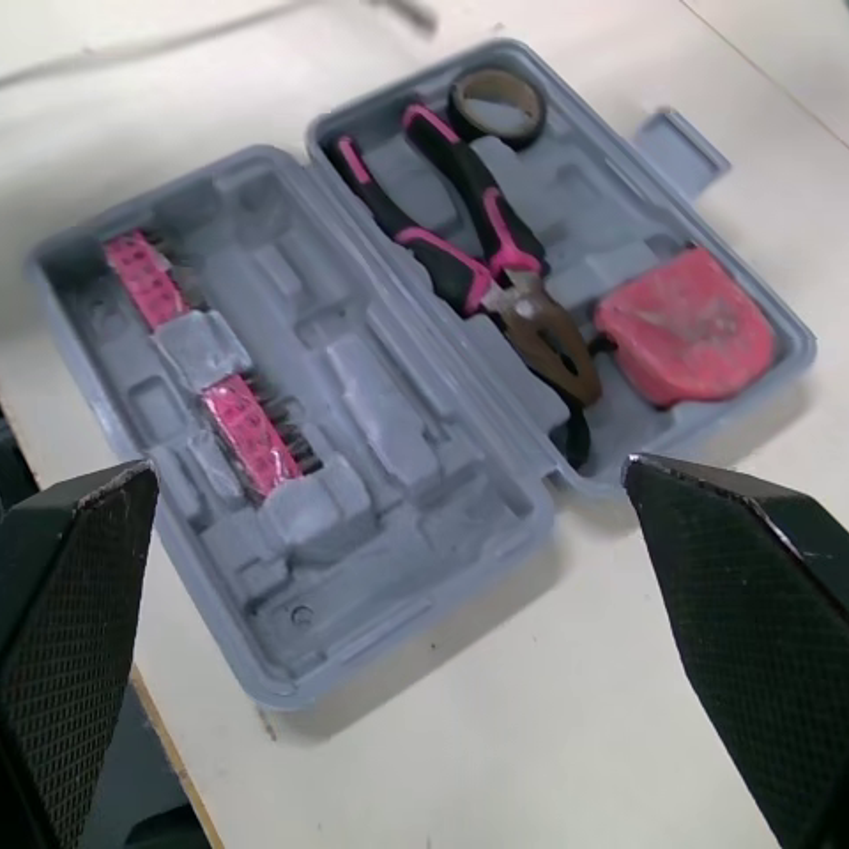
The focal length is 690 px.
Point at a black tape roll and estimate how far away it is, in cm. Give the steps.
Position in the image: (490, 84)
Opposite edges: (449, 96), (546, 117)
Size in pixels = √((546 − 449)² + (117 − 96)²) = 99 px
Physical size ≈ 4.5 cm
Depth = focal length × physical size ÷ size in pixels = 690 × 4.5 ÷ 99 = 31.4 cm
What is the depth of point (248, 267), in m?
0.283
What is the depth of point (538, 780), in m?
0.218
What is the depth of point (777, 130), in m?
0.327
